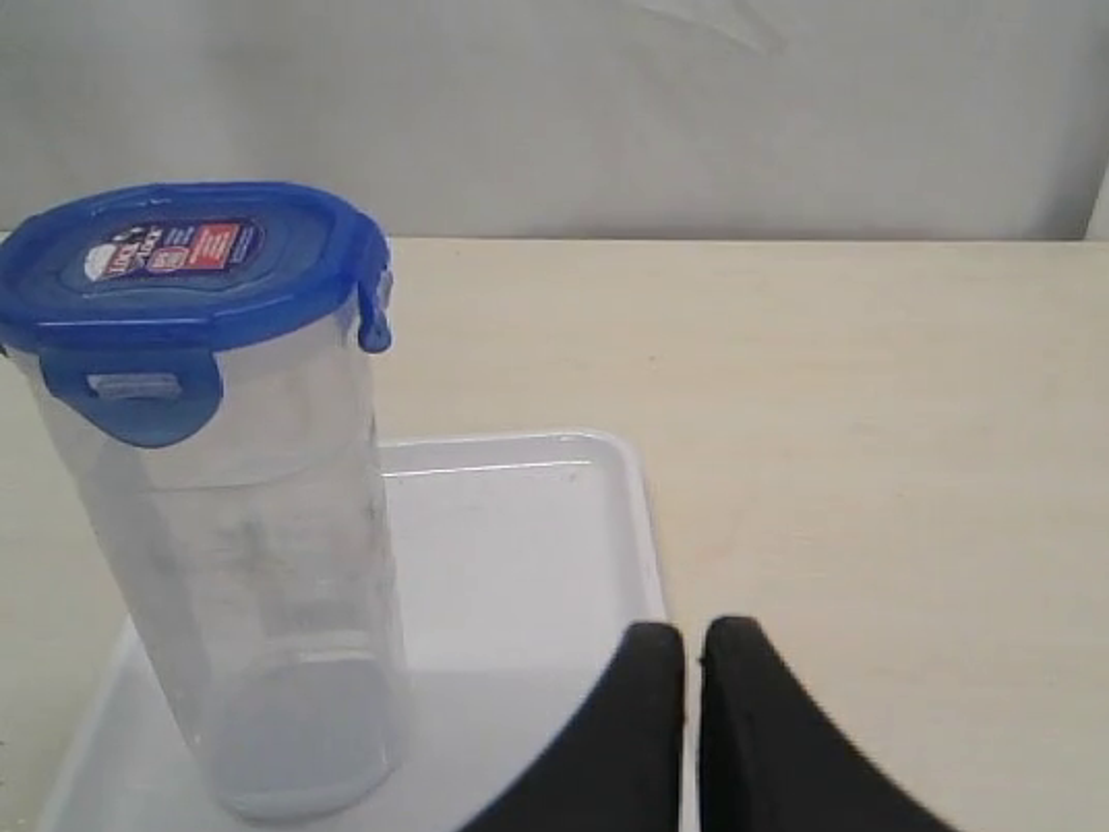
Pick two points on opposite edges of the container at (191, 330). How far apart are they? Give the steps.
Physical size ≈ 18.1 cm
Edges: (190, 184), (213, 796)
Size in pixels = sqrt((213 - 190)^2 + (796 - 184)^2) = 612 px
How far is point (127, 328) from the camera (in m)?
0.219
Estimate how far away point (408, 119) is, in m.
0.680
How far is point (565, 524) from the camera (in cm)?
42.6
